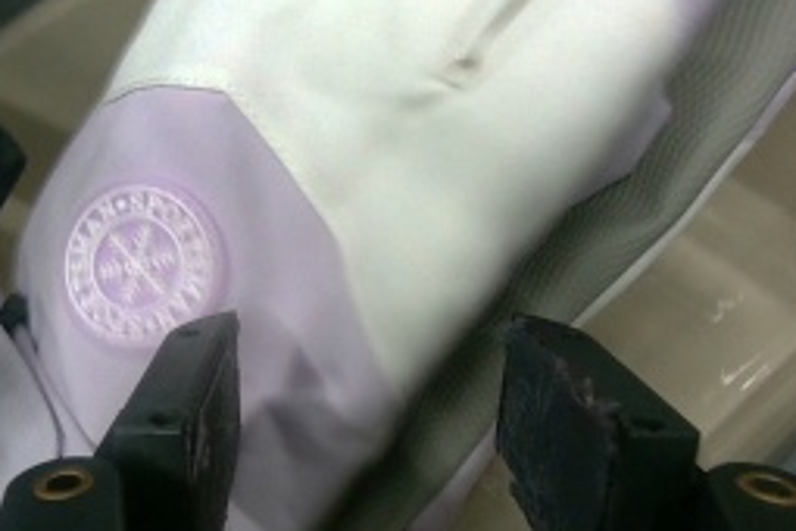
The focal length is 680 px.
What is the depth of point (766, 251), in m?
0.18
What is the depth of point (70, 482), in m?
0.07
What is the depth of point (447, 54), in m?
0.11
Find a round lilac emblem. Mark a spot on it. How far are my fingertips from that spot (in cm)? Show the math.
Where the fingertips would meet: pixel (357, 392), depth ~ 11.2 cm
Round lilac emblem: pixel (138, 263), depth ~ 11.1 cm
Forward = object depth - fingertip depth = 11.1 - 11.2 = -0.1 cm
Right of the fingertips ~ -3.6 cm
Down from the fingertips ~ -2.1 cm
Distance = sqrt(forward**2 + right**2 + down**2) = sqrt((-0.1)**2 + (-3.6)**2 + (-2.1)**2) = 4.2 cm
